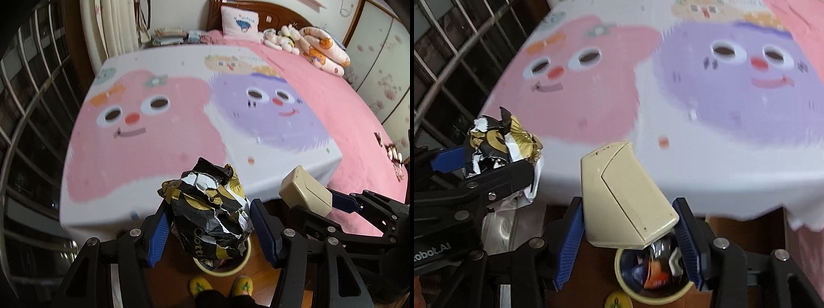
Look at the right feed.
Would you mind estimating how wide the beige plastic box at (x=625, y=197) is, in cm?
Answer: 4.2 cm
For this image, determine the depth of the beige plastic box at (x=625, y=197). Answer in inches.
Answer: 4.2 in
